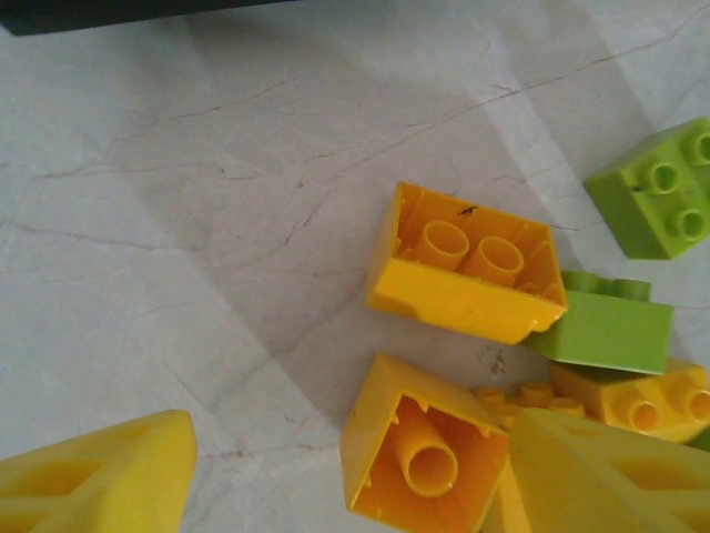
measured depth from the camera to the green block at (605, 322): 0.115 metres.
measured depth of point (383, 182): 0.141 metres.
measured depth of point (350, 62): 0.139 metres.
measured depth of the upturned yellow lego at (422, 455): 0.108 metres.
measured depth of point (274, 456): 0.141 metres.
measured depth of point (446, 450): 0.104 metres.
